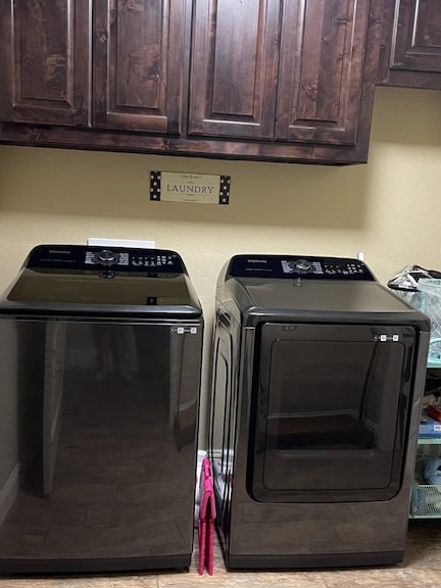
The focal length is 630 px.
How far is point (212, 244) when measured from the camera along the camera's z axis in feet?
9.06

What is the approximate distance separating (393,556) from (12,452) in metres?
1.39

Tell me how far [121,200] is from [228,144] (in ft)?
1.83

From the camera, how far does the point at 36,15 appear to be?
2.24 m

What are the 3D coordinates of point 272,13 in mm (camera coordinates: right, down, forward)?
(188, -1016, 2339)

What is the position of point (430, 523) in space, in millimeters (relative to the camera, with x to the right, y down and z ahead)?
(880, 961, 2579)

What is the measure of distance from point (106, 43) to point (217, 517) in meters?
1.82

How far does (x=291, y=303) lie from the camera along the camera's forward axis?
7.09ft

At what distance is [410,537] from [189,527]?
961mm

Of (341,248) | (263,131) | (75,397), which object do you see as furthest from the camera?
(341,248)

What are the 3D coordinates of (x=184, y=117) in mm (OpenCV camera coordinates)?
(-134, -648, 2360)

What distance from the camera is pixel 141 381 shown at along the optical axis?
202cm

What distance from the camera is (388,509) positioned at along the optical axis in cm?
221

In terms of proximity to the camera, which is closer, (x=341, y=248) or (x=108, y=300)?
(x=108, y=300)

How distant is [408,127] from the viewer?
2.78 m

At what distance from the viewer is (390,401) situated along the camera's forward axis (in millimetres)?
2164

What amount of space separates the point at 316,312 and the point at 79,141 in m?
1.07

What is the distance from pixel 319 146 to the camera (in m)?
2.46

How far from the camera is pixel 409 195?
2.83 m

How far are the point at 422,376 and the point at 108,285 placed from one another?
1144 millimetres

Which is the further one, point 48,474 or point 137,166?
point 137,166

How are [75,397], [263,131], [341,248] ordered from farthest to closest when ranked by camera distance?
[341,248], [263,131], [75,397]

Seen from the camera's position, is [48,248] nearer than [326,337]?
No
